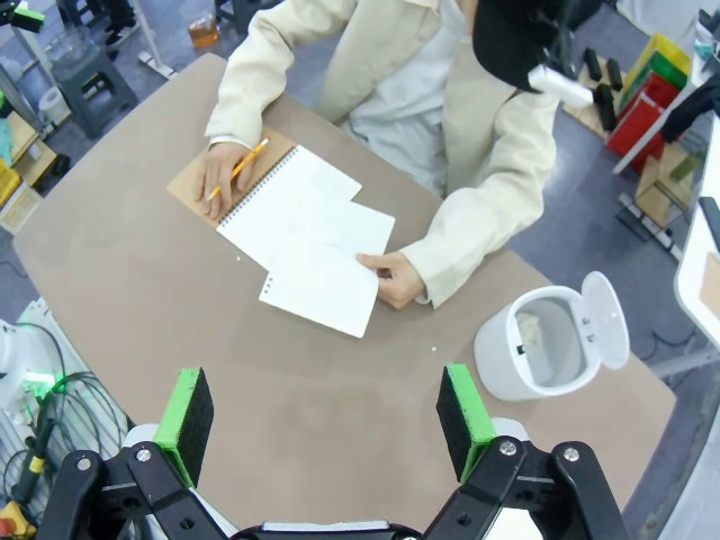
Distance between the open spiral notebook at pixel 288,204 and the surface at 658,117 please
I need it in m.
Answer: Straight line: 1.818 metres.
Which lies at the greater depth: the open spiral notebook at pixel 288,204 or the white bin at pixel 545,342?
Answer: The open spiral notebook lies farther out.
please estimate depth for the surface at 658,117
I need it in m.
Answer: Around 1.441 metres.
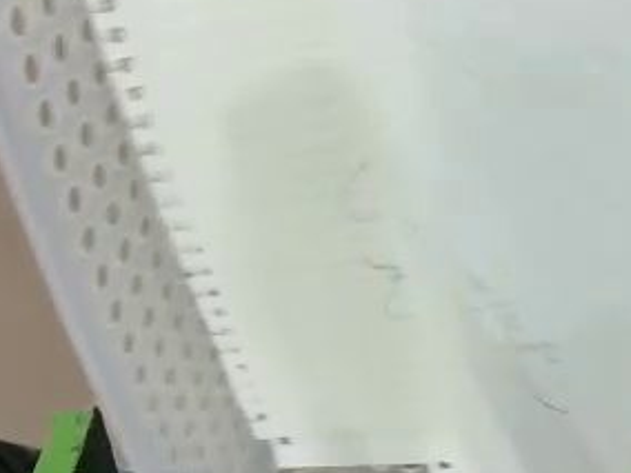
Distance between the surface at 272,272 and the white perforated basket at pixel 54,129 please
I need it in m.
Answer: Straight line: 0.078 metres.
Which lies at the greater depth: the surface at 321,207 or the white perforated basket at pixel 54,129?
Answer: The surface at 321,207 lies farther out.
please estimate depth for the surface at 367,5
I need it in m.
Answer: Around 0.182 metres.
